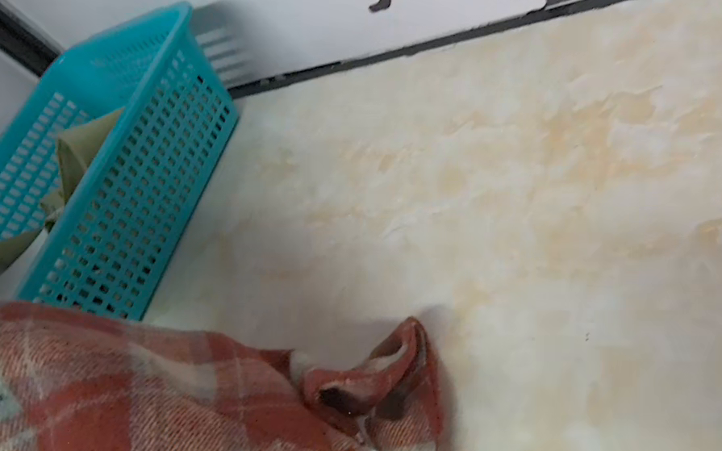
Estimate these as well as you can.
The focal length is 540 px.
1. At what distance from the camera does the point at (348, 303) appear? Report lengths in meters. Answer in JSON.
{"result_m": 0.416}
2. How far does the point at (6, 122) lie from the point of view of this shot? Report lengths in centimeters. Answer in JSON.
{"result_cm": 79.8}
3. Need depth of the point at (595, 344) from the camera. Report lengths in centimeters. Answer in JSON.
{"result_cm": 27.6}
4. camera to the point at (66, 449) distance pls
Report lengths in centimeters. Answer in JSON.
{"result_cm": 26.0}
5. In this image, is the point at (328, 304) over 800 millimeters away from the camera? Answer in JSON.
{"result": false}
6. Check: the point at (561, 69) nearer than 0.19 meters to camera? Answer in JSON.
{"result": false}
